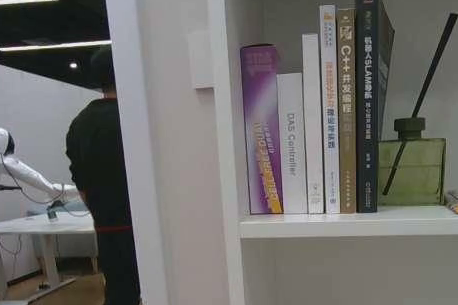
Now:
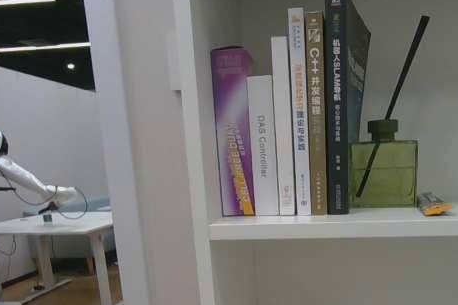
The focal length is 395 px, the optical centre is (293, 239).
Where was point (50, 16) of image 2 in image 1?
[53, 15]
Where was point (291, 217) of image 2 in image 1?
[319, 215]
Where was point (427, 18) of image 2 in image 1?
[456, 16]
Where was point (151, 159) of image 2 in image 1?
[171, 157]
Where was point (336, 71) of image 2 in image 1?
[367, 69]
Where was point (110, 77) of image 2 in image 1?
[131, 75]
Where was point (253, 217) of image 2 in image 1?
[281, 215]
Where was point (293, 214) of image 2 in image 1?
[321, 212]
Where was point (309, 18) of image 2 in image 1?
[341, 15]
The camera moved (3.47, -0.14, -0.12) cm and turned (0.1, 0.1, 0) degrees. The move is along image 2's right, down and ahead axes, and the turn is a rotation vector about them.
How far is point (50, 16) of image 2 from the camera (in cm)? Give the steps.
Match in image 1: (53, 15)
Lens distortion: small
Without the rotation = (53, 15) rotated by (-0.1, -0.1, 0) degrees = (52, 16)
Disparity in x = 52 - 50 = 2 px, too small to triangulate
Depth ≈ 484.6 cm
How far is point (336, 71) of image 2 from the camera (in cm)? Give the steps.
Match in image 1: (367, 69)
Lens distortion: small
Without the rotation = (367, 69) rotated by (-0.1, -0.1, 0) degrees = (366, 70)
Disparity in x = 366 - 336 = 30 px
Pixels from centre = 366 - 293 = 73 px
Depth = (focal length * move right - pixels from centre * move ahead) / disparity = (395 * 3.47 - 73 * (-0.12)) / 30 = (1370.65 - (-8.76)) / 30 = 1379.41 / 30 = 46.0 cm
